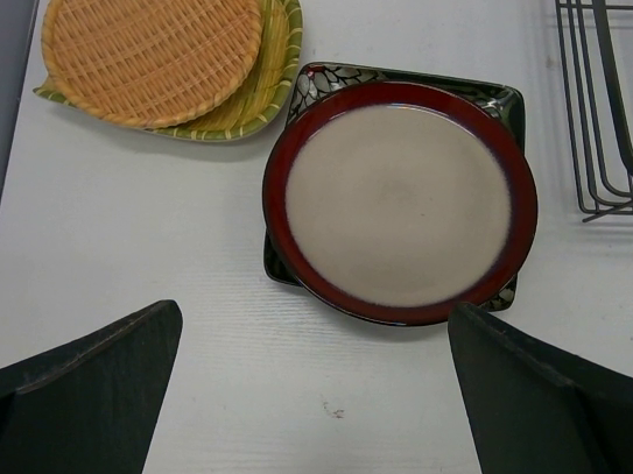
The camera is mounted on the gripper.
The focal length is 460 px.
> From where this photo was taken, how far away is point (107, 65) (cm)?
38.5
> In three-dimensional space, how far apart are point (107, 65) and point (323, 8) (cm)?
19.8
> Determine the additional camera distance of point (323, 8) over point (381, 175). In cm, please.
7.5
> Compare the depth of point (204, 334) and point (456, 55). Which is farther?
point (456, 55)
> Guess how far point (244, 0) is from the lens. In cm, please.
38.9
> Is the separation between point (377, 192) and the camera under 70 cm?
Yes
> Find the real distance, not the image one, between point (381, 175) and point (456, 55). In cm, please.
14.8
